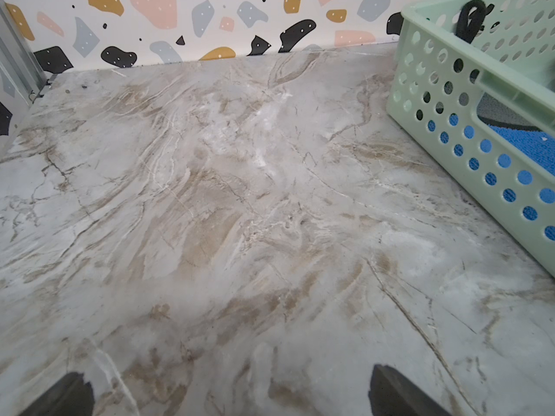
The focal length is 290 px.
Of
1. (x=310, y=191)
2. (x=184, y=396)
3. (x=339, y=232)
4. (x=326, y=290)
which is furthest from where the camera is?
(x=310, y=191)

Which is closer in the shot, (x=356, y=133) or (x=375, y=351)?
(x=375, y=351)

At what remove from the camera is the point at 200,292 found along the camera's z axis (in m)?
0.181

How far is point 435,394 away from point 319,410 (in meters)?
0.058

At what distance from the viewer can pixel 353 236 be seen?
0.213 meters

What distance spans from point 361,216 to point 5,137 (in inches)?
14.16

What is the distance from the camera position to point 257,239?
0.208m

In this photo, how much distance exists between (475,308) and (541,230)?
0.056 meters

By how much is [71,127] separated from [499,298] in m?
0.378

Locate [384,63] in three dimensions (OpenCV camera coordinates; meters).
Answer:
(0.118, -0.154, 0.360)

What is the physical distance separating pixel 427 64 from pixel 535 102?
79mm

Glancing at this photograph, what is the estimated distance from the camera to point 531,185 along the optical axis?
0.187 metres

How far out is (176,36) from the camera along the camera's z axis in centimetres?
37.5

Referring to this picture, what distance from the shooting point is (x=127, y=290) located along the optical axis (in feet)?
0.584

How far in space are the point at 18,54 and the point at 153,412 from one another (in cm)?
45.1

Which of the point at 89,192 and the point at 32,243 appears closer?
the point at 32,243

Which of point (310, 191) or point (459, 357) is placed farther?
point (310, 191)

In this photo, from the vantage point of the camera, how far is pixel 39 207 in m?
0.215

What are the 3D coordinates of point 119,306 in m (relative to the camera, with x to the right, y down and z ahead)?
(-0.101, 0.059, 0.171)

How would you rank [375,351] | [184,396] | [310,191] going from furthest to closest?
[310,191] > [375,351] > [184,396]

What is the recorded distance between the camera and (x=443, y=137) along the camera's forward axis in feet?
0.812

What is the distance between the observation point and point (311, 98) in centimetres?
31.4

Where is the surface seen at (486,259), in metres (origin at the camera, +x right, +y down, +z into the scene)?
(0.129, 0.031, 0.207)
